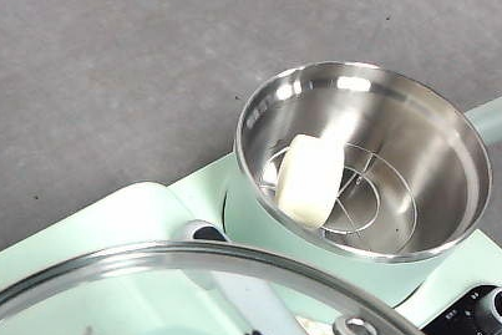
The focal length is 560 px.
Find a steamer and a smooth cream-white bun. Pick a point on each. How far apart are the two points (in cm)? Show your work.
Steamer: at (416, 132), depth ≈ 38.5 cm
Smooth cream-white bun: at (310, 181), depth ≈ 36.2 cm
Offset in the image plane ≈ 8.4 cm
Depth offset = 38.5 - 36.2 = 2.3 cm
Straight-line distance = √(offset in the image plane² + depth offset²) = √(8.4² + 2.3²) = 8.7 cm
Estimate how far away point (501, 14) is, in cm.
67.1
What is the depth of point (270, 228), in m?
0.335
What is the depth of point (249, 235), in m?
0.362
